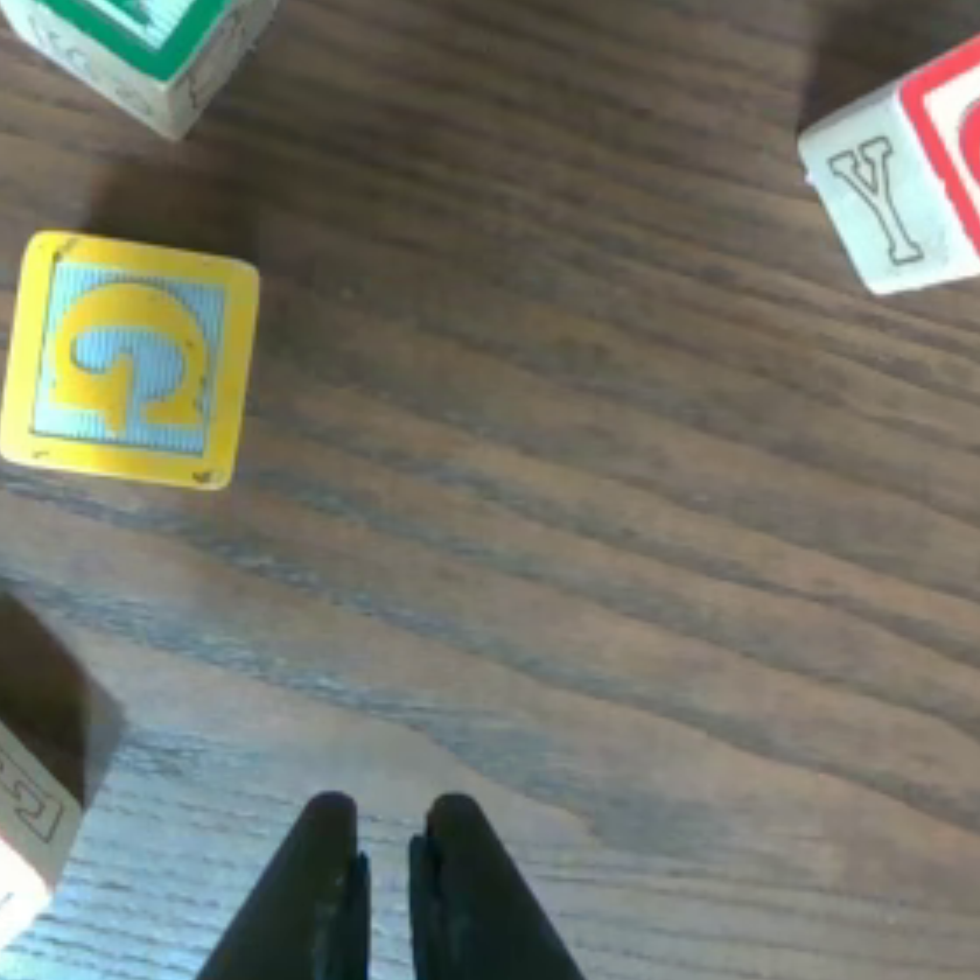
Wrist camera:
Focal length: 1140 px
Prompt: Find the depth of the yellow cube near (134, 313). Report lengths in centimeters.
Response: The camera is 14.5 cm from the yellow cube near (134, 313).

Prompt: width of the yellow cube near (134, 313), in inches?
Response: Approximately 1.2 in.

